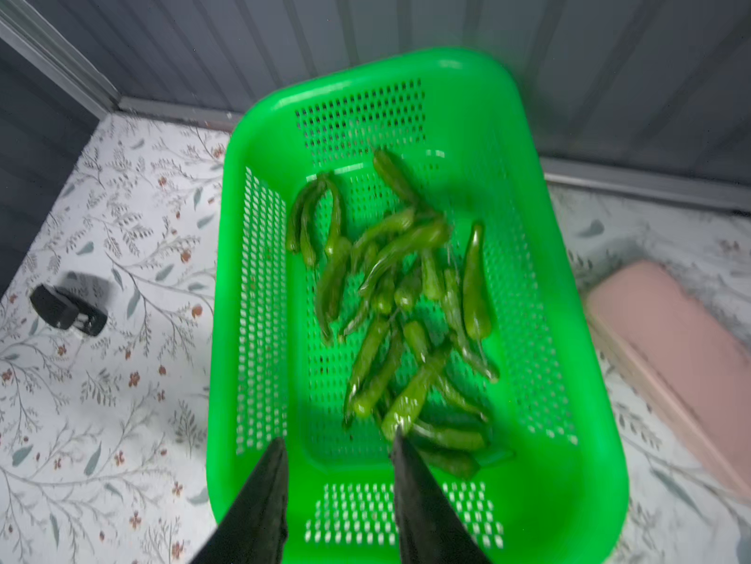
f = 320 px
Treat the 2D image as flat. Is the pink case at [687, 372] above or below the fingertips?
Above

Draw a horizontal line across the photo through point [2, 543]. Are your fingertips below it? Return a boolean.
False

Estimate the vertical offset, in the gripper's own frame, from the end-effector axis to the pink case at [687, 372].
Down: 0.075 m

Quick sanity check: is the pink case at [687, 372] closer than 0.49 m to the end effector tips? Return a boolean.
True

